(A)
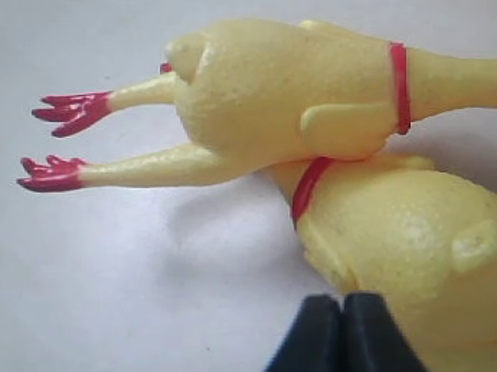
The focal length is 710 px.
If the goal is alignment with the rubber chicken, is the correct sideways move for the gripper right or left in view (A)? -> right
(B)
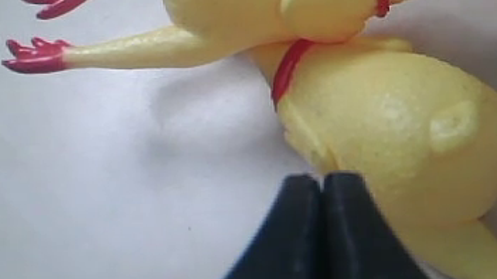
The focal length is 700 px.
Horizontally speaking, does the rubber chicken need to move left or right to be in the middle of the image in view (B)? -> left
